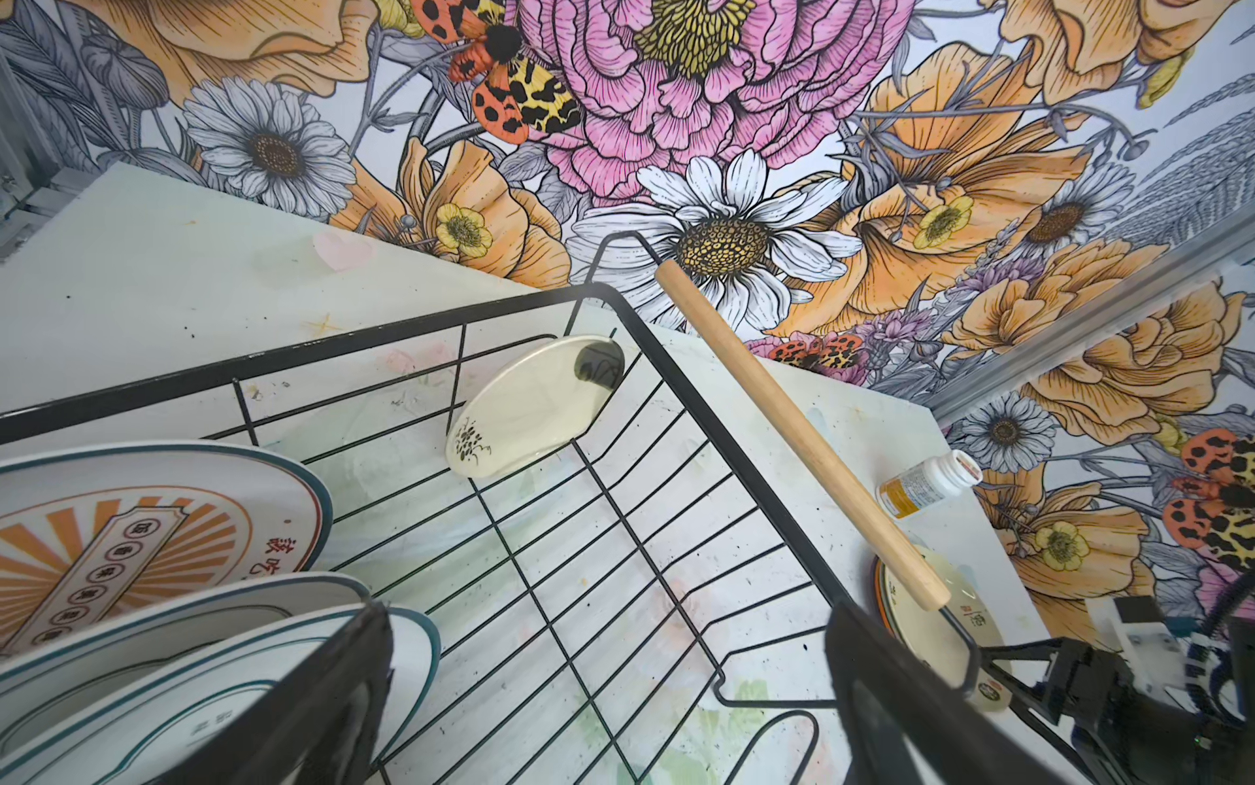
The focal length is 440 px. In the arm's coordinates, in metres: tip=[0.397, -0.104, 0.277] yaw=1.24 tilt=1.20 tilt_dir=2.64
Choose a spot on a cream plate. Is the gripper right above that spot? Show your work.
Cream plate: at (538, 404)
Where the gripper would land: (442, 731)
Gap right in the picture ≈ 0.018 m
Gap up in the picture ≈ 0.185 m
Picture right, in the arm's axes = (cos(yaw), sin(yaw)) = (cos(1.24), sin(1.24)) = (0.325, 0.946)
Picture up, in the arm's axes = (-sin(yaw), cos(yaw)) = (-0.946, 0.325)
Move = gap right · picture right + gap up · picture up = 0.018 · (0.325, 0.946) + 0.185 · (-0.946, 0.325) = (-0.169, 0.077) m
New position = tip + move = (0.397, -0.104) + (-0.169, 0.077) = (0.228, -0.027) m
Length of the move = √((-0.169)² + 0.077²) = 0.186 m
Lined up (within 0.02 m)? 0.186 ≥ 0.02, so no
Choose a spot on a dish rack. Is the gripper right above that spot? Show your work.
Dish rack: at (621, 581)
Where the gripper would land: (442, 731)
Gap right in the picture ≈ 0.123 m
Gap up in the picture ≈ 0.096 m
Picture right, in the arm's axes = (cos(yaw), sin(yaw)) = (cos(1.24), sin(1.24)) = (0.325, 0.946)
Picture up, in the arm's axes = (-sin(yaw), cos(yaw)) = (-0.946, 0.325)
Move = gap right · picture right + gap up · picture up = 0.123 · (0.325, 0.946) + 0.096 · (-0.946, 0.325) = (-0.051, 0.148) m
New position = tip + move = (0.397, -0.104) + (-0.051, 0.148) = (0.346, 0.044) m
Length of the move = √((-0.051)² + 0.148²) = 0.157 m
Lined up (within 0.02 m)? 0.157 ≥ 0.02, so no
